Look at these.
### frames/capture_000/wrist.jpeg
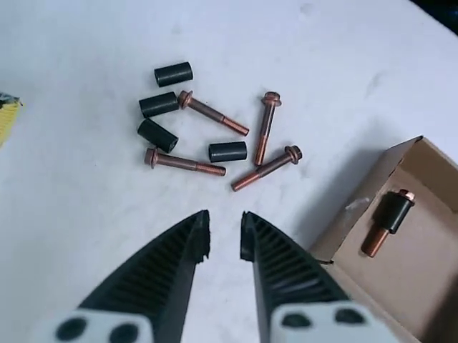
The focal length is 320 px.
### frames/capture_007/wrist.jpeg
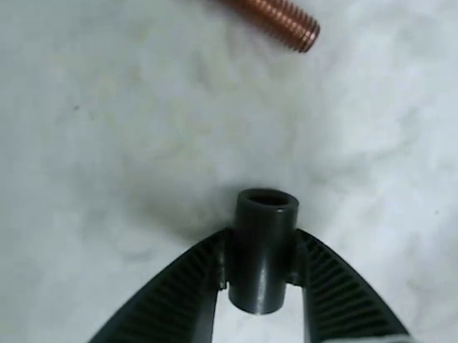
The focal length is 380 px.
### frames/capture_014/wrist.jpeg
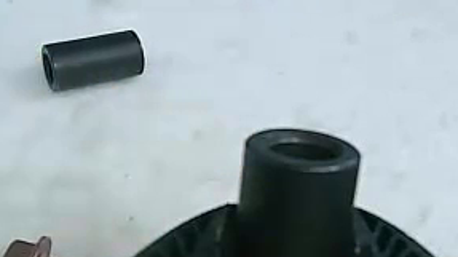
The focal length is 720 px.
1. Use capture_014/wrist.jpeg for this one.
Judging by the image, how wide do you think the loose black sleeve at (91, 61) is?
roughly 0.017 metres
